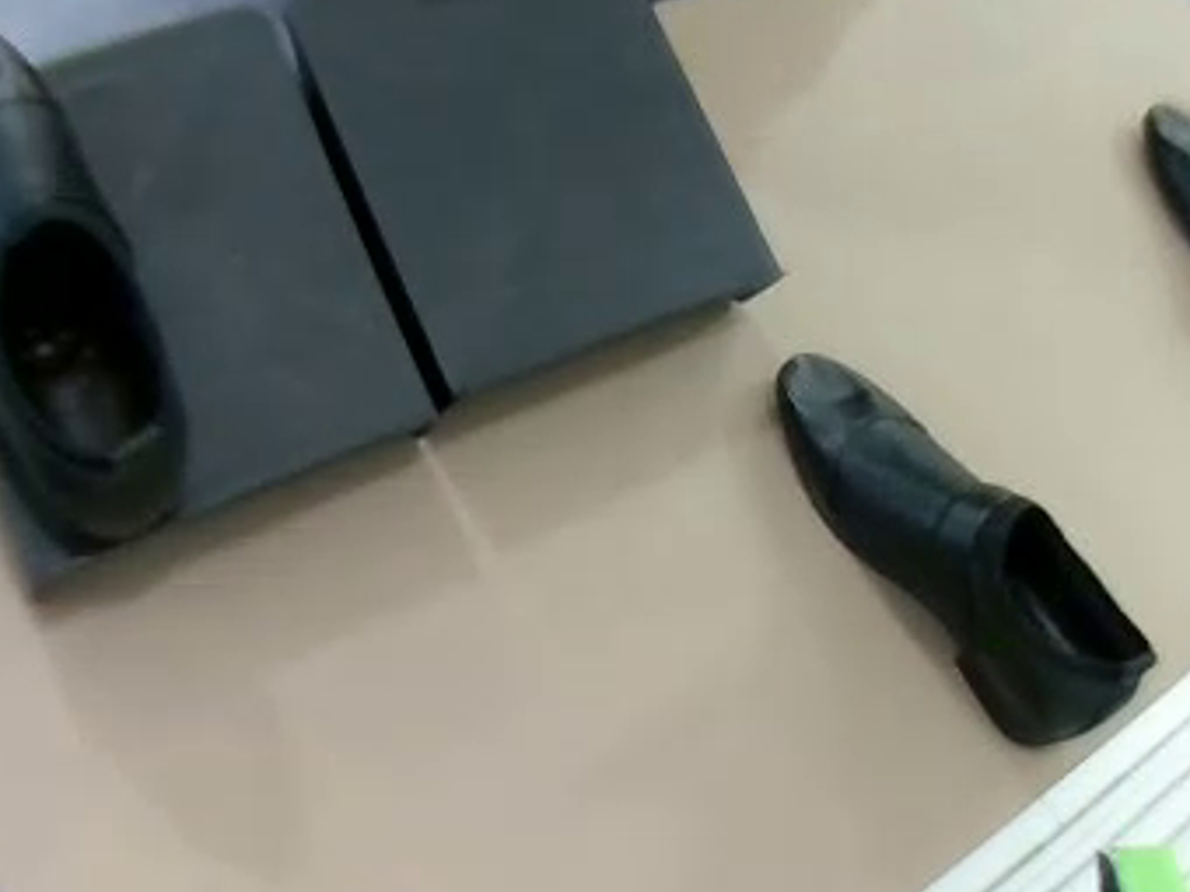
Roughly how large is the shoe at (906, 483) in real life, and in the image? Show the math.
True span: about 27.1 cm
Edge pixels: (799, 357), (1105, 717)
Span in pixels = sqrt((1105 - 799)^2 + (717 - 357)^2) = 472 px
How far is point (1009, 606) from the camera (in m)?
0.650
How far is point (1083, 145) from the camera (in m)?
0.956
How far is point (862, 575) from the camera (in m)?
0.727
